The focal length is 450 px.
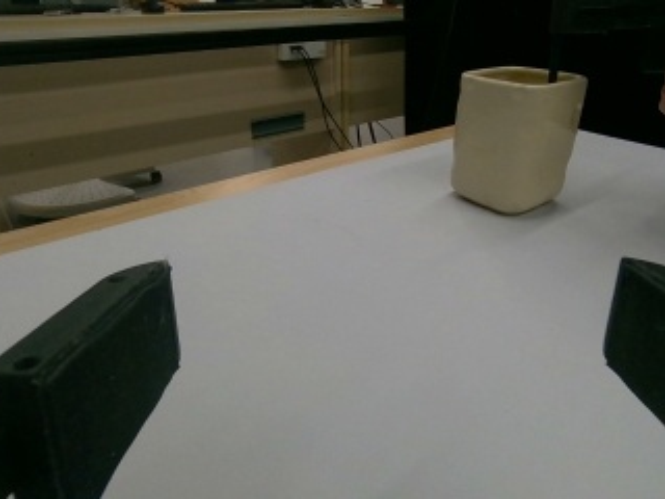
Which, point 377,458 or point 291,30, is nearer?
point 377,458

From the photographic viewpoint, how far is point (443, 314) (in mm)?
266

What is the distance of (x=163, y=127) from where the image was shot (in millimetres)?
1382

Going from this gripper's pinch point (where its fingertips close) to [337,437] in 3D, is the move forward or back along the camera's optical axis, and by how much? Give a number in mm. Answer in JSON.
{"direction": "forward", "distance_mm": 81}

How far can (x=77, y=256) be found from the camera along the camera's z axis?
33.5 cm

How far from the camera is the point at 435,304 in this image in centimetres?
27.6

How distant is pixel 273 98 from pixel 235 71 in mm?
155

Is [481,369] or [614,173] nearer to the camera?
[481,369]

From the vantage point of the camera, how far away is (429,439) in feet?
0.632

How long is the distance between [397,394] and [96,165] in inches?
53.51

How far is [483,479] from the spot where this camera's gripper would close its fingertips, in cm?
11.5

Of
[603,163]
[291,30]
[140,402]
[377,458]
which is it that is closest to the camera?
[140,402]

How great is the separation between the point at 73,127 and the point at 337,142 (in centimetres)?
87.7

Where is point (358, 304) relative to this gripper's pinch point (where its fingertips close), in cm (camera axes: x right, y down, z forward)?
(0.4, 2.6, 16.5)

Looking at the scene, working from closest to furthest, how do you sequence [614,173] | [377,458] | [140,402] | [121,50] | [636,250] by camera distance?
[140,402]
[377,458]
[636,250]
[614,173]
[121,50]

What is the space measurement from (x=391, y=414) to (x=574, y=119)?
11.55 inches

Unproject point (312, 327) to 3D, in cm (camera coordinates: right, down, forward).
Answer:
(-1.1, 4.5, 26.0)

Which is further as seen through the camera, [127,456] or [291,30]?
[291,30]

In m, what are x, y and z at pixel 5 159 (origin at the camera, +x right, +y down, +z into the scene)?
(-0.854, -0.236, 1.191)

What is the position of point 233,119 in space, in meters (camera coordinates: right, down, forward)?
(-0.322, -0.426, 1.487)

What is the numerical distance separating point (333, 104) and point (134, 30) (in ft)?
2.417

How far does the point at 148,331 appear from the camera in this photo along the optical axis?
0.081m

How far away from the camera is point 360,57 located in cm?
159.6

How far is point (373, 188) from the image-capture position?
0.440 meters

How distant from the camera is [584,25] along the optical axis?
31.9cm

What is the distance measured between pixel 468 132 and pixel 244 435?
0.292 m

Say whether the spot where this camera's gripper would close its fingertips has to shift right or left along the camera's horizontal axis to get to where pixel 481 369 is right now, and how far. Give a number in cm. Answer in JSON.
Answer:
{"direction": "right", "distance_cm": 6.3}
